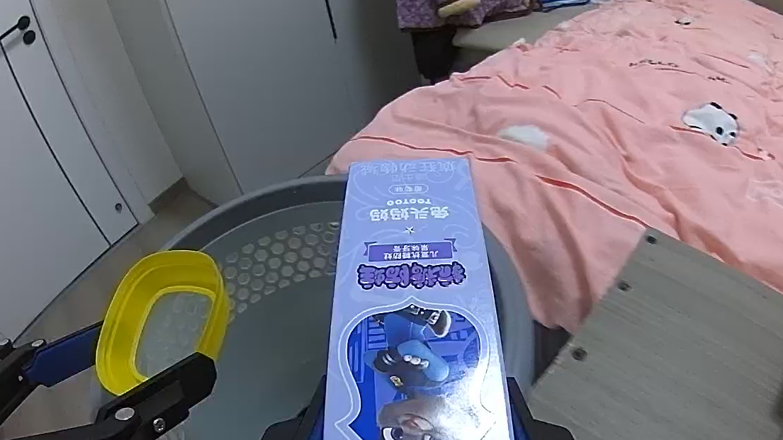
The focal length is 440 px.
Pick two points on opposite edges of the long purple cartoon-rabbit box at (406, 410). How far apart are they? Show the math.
True span ≈ 4.2 cm
Opposite edges: (325, 410), (508, 410)
Span in pixels = 508 - 325 = 183 px
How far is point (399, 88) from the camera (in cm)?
160.9
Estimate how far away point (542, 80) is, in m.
0.616
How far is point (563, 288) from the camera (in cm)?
39.1
